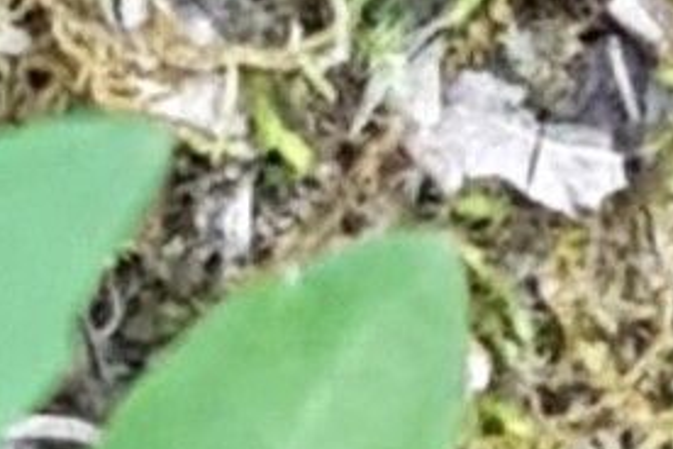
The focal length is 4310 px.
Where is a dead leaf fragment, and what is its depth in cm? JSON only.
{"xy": [503, 140], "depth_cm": 18.1}
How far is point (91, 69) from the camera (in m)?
0.18
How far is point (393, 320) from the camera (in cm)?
12.8
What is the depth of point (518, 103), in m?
0.18
